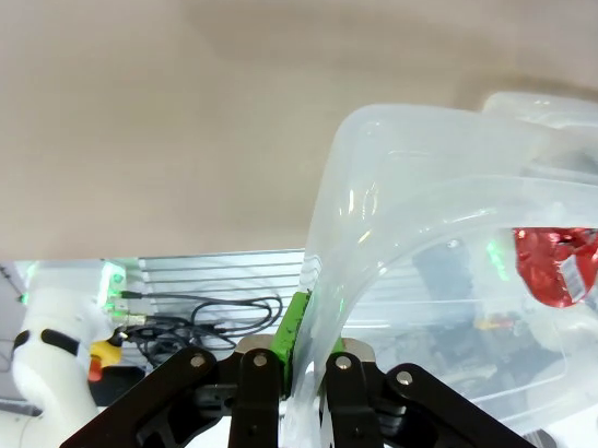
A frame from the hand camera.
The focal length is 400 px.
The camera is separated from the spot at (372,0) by 0.288m.
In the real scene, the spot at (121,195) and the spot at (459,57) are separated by 0.357m, point to point.
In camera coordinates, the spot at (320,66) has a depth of 0.322m.
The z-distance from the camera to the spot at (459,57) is 0.331m.
